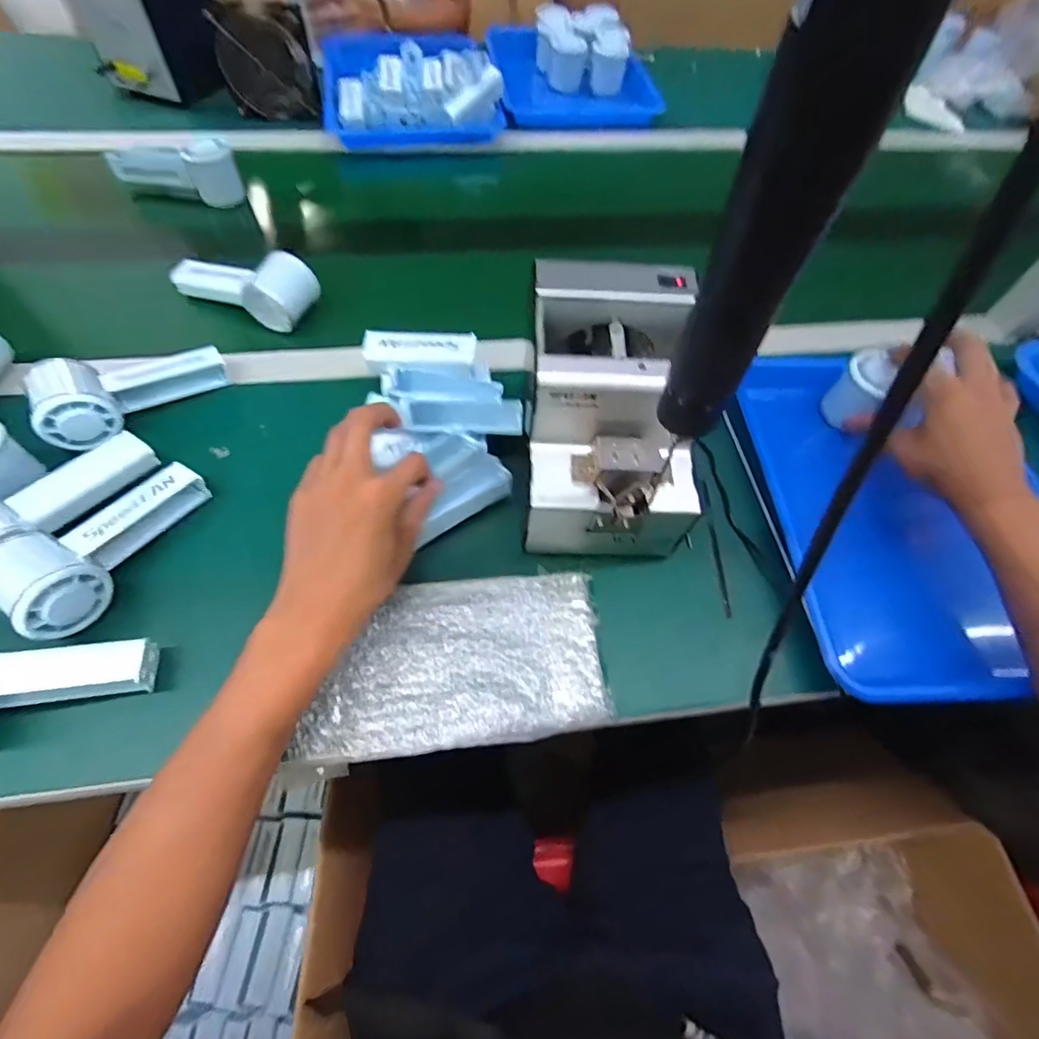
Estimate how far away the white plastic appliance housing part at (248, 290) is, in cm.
54.1
